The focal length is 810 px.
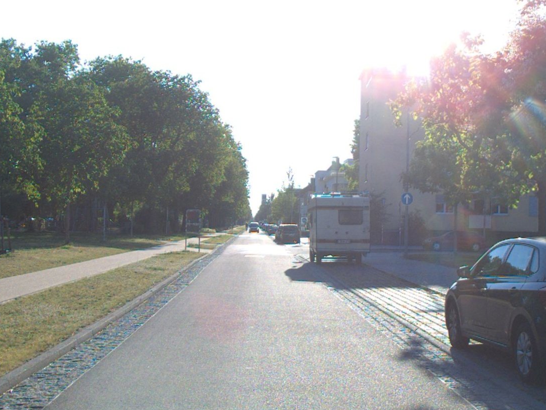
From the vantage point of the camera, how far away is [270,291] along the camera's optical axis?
19452mm

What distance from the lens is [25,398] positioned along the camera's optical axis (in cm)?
732

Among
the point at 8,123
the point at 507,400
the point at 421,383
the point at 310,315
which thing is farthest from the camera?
the point at 8,123

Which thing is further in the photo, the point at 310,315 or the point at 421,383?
the point at 310,315

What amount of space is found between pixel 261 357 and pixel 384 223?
2380 inches

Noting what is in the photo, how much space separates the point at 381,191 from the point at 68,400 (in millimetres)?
63008

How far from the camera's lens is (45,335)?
36.6 ft

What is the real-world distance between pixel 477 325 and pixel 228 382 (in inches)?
141

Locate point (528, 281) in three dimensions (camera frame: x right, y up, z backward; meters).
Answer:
(2.70, -0.77, -8.52)

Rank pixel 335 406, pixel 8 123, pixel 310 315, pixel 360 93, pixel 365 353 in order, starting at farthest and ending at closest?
1. pixel 360 93
2. pixel 8 123
3. pixel 310 315
4. pixel 365 353
5. pixel 335 406

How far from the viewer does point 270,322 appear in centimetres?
1298

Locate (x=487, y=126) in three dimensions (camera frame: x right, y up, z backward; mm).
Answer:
(4365, 1526, -16449)

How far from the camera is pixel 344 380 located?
8154mm

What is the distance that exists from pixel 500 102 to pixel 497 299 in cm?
800

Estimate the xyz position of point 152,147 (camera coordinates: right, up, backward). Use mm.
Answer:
(-9081, 4074, -60841)

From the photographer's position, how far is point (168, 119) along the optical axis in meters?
62.1

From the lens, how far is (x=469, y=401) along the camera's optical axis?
737cm

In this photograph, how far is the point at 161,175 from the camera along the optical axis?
63.8m

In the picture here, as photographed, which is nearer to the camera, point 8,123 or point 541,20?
point 541,20

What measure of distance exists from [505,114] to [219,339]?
26.2 ft

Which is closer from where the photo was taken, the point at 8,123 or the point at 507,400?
the point at 507,400

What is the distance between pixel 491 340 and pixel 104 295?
9.75 metres

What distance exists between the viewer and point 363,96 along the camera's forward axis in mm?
76492
